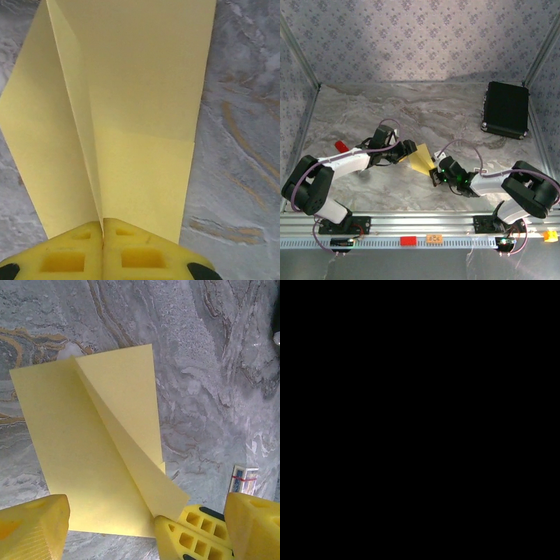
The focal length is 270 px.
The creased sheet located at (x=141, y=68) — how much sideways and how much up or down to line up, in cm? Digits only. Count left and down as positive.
-1.8, -4.4

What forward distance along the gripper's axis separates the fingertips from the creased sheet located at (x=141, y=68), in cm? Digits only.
5.7

